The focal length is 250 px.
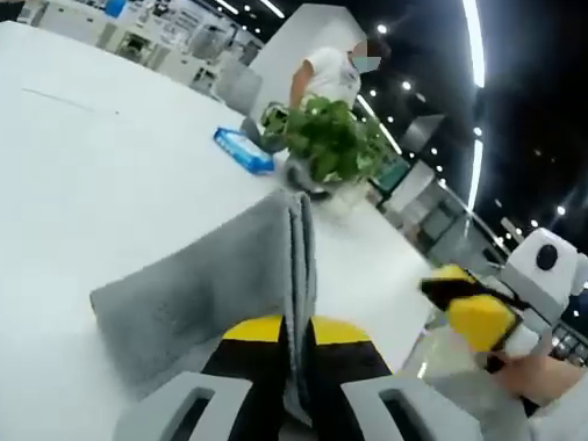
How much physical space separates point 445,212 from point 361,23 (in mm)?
4602

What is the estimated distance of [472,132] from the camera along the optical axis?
3.676 metres

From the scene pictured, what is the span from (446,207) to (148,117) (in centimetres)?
628.8

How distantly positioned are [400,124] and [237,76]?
3.842 meters

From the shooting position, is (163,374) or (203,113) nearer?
(163,374)

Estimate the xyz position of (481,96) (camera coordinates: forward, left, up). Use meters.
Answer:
(2.711, -3.013, 1.956)

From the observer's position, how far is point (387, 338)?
1.340ft

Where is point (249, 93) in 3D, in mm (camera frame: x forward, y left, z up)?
(2432, 491, 1398)

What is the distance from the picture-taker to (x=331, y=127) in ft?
2.079

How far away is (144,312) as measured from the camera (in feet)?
0.438

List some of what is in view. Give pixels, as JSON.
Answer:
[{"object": "grey towel", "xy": [219, 280]}, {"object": "white table", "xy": [15, 210]}]

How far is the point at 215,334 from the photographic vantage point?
0.531ft

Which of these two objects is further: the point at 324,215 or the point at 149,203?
the point at 324,215

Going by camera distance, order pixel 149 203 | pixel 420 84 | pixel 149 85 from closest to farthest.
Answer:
pixel 149 203
pixel 149 85
pixel 420 84

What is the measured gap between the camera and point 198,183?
1.276ft

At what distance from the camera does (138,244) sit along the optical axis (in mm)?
217

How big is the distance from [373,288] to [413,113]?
5.234 metres

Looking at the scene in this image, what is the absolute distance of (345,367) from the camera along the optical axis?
6.9 cm
